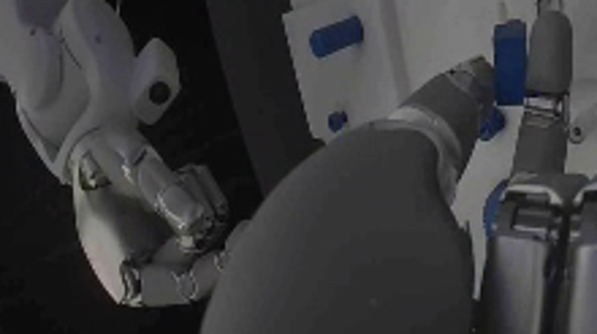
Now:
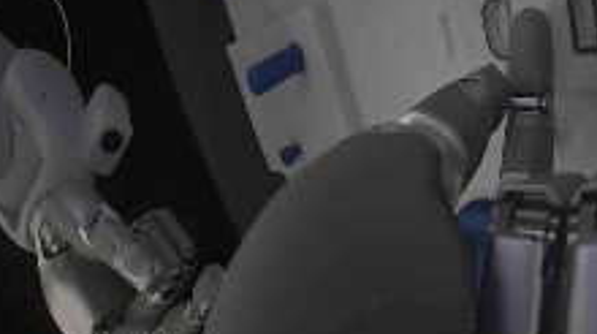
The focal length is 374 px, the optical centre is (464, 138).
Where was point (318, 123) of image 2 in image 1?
[371, 91]
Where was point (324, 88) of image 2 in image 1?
[380, 59]
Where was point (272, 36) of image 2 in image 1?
[333, 7]
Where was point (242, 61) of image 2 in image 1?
[300, 28]
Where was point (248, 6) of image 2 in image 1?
out of view
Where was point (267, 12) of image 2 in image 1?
out of view
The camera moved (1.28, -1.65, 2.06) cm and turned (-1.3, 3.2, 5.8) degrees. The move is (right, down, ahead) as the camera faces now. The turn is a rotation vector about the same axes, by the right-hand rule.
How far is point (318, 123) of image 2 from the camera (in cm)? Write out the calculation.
Same point in image 1: (371, 91)
Lens distortion: too large to triangulate
Depth ≈ 24.3 cm
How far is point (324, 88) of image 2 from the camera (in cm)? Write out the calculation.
Same point in image 1: (380, 59)
Lens distortion: too large to triangulate
Depth ≈ 22.5 cm
